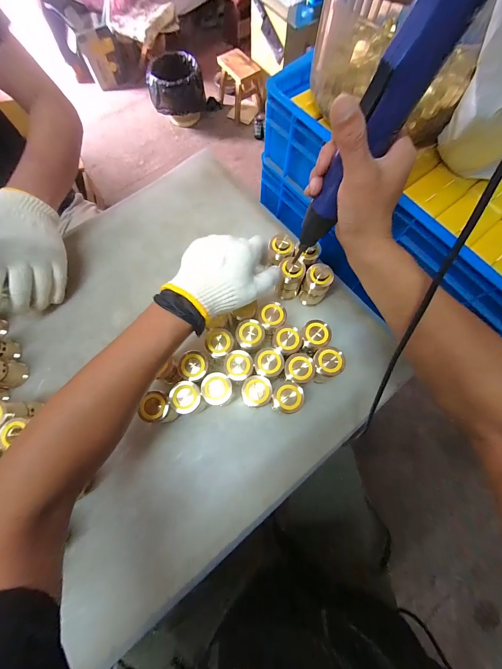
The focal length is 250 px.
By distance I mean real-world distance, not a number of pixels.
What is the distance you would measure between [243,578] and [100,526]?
0.291 meters

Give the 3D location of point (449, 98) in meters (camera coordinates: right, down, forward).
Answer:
(0.226, -0.269, 0.286)

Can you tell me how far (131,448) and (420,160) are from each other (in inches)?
22.39

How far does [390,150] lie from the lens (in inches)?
8.44

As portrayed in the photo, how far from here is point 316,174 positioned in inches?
9.93

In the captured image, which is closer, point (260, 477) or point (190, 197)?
point (260, 477)

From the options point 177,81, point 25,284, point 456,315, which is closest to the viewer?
point 456,315

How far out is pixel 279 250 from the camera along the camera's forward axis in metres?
0.398

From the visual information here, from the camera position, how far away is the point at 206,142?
172.3 centimetres

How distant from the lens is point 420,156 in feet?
1.126

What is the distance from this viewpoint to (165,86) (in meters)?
1.538

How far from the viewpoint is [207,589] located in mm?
443

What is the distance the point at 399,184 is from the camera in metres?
0.225

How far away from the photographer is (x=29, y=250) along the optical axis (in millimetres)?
348

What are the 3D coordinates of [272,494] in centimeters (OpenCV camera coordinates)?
(3.0, 22.9, 36.0)

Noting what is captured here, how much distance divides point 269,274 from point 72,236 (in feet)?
1.326

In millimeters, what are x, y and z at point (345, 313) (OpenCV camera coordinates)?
(167, -37, 442)

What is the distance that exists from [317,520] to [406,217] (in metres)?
0.537

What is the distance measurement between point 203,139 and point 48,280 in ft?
6.066

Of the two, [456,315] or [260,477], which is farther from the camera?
[260,477]

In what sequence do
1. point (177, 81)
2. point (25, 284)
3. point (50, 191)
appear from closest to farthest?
point (25, 284) < point (50, 191) < point (177, 81)

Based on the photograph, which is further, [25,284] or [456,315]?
[25,284]

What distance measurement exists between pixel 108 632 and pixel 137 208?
0.633 metres
